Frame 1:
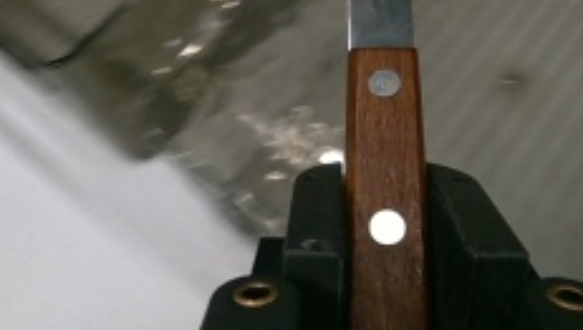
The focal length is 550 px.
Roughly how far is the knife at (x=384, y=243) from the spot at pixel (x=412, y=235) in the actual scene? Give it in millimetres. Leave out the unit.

5

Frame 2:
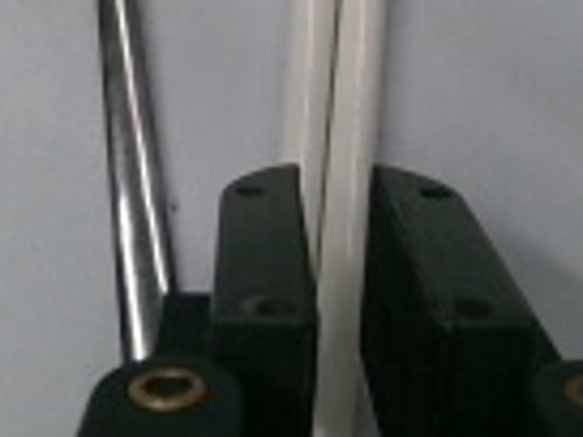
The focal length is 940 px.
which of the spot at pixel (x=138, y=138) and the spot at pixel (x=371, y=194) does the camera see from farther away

spot at pixel (x=138, y=138)

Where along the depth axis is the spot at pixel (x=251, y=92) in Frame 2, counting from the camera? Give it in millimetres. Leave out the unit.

132

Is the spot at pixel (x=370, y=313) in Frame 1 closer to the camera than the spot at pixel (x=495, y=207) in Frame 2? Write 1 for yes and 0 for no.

1

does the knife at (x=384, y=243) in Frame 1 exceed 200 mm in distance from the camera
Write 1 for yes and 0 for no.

0

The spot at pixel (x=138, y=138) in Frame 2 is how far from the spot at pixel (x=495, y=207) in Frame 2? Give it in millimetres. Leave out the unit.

49

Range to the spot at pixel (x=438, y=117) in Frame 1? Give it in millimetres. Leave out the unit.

243

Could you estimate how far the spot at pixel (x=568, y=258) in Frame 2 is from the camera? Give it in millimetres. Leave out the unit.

124

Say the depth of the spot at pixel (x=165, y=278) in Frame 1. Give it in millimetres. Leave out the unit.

232

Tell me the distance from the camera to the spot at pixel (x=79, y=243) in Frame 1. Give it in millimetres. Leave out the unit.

245

